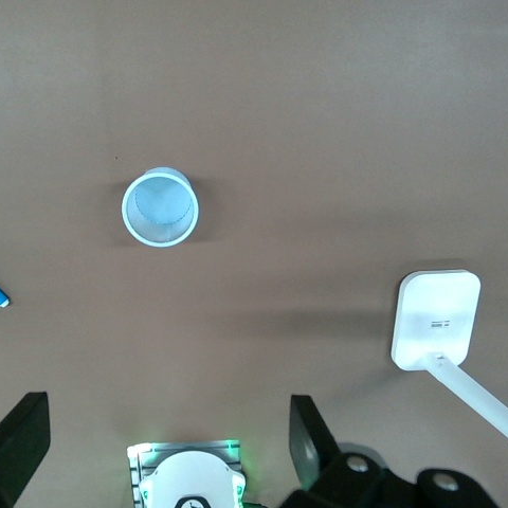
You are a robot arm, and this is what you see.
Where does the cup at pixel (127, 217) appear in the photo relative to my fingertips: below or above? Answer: above
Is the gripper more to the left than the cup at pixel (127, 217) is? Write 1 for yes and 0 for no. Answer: 0
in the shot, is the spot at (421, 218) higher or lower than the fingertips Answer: higher
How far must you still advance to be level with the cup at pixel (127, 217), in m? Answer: 0.335 m
